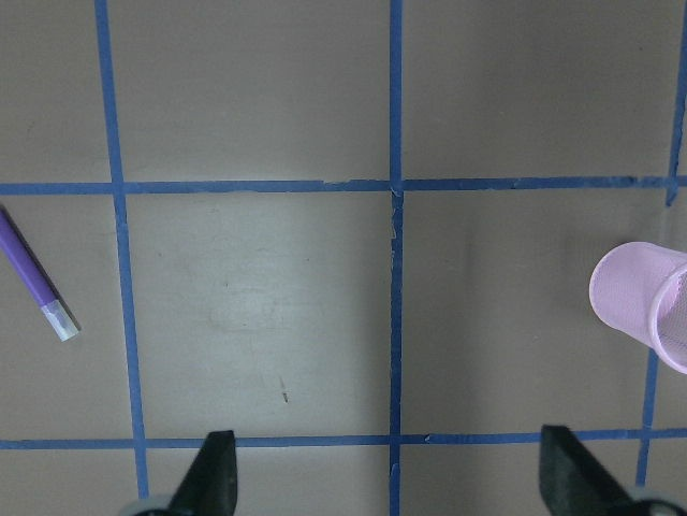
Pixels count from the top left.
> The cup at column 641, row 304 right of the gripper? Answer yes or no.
Yes
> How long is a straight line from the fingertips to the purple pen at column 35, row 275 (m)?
The purple pen at column 35, row 275 is 0.396 metres away.
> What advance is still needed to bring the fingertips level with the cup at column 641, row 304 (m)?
Approximately 0.211 metres.
